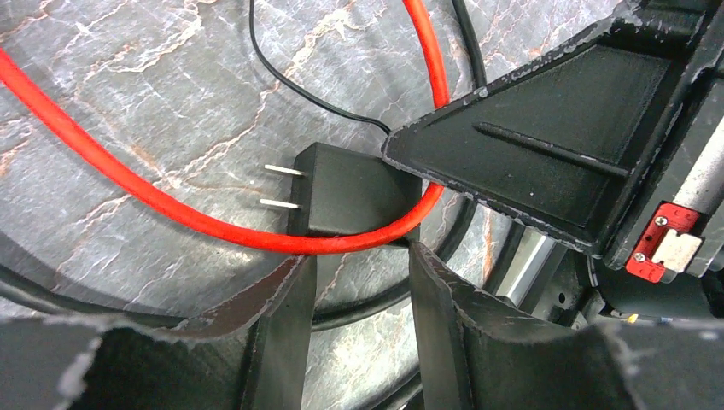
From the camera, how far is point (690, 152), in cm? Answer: around 8.5 cm
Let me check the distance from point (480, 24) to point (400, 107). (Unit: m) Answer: around 0.090 m
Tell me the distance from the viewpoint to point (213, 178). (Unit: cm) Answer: around 13.9 cm
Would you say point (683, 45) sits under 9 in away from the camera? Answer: yes
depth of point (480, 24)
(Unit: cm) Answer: around 22.5 cm
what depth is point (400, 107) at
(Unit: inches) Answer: around 7.3 in
